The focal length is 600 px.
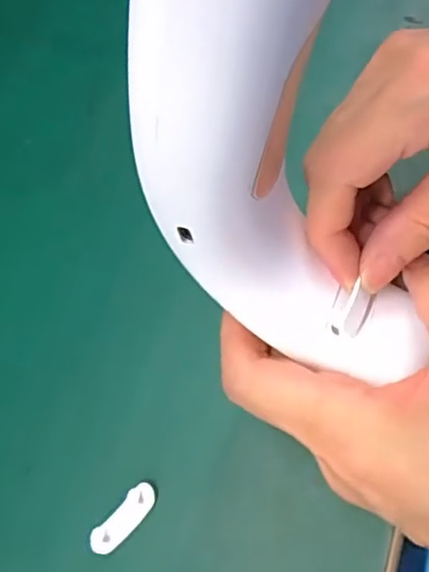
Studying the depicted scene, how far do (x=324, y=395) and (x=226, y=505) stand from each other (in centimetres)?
9.9

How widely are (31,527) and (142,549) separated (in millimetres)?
46

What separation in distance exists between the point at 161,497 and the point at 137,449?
20 millimetres

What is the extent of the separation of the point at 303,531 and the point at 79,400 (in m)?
0.11

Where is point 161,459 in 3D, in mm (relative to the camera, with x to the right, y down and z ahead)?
(-17, 65, 273)

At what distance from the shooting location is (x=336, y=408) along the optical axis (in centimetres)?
18.3

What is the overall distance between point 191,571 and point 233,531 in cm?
2.0

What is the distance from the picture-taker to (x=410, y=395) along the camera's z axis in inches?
7.14

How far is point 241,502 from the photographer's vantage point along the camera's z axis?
0.872ft

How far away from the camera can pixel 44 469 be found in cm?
28.5

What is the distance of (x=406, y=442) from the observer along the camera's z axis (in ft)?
0.57

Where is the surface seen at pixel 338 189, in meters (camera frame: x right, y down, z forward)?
(0.037, -0.029, 0.174)

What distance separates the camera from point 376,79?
17.3cm

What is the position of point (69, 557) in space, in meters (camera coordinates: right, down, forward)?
(-0.050, 0.097, 0.274)

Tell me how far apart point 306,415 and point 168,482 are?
10.1 cm

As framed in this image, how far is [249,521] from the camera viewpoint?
264 mm

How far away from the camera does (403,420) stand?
17.5cm

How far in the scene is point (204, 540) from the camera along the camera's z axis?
266 mm
